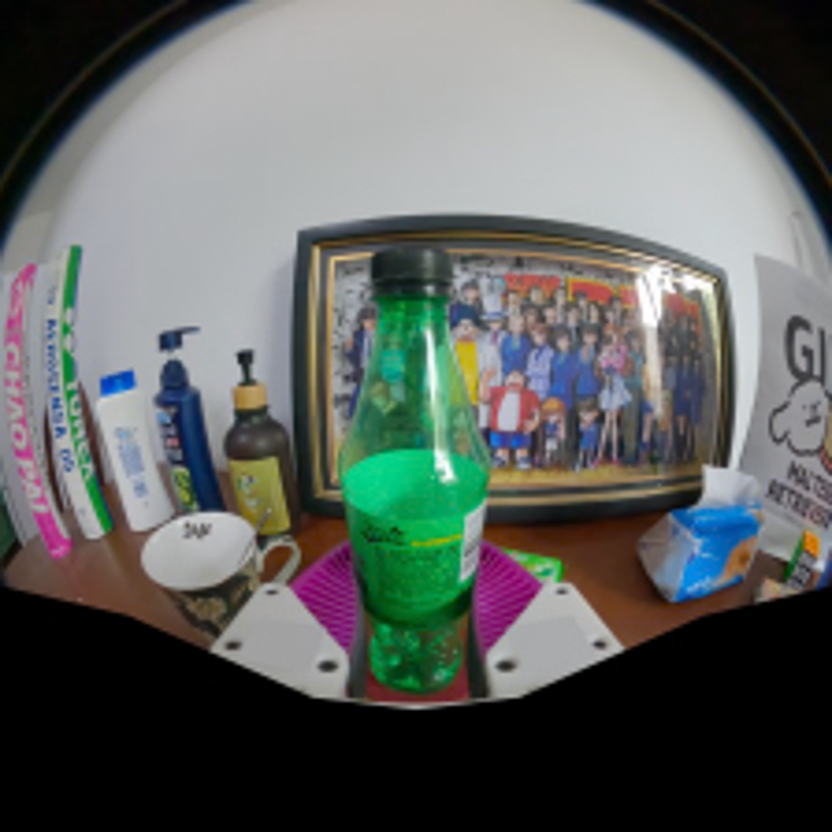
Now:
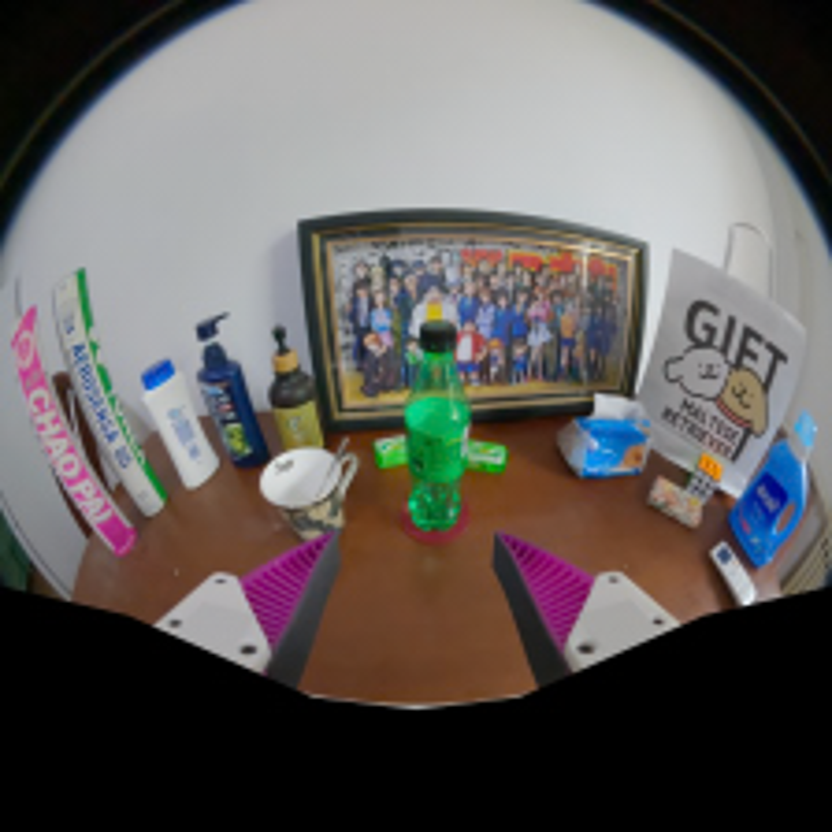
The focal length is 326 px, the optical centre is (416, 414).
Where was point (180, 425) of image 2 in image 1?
[127, 449]
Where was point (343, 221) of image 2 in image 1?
[350, 229]
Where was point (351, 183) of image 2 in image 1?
[370, 200]
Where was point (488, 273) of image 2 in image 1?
[542, 304]
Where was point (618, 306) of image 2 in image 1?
[705, 356]
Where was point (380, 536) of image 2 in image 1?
hidden
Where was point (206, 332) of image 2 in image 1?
[168, 342]
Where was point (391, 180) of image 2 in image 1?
[418, 195]
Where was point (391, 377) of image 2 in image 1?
hidden
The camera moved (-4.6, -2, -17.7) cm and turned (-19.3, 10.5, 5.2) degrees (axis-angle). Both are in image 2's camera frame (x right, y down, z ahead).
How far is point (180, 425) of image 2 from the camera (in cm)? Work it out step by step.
In image 1: (127, 449)
Lens distortion: too large to triangulate
Estimated depth ≈ 38.9 cm
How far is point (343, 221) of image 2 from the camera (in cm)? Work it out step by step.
In image 1: (350, 229)
Lens distortion: too large to triangulate
Estimated depth ≈ 39.4 cm
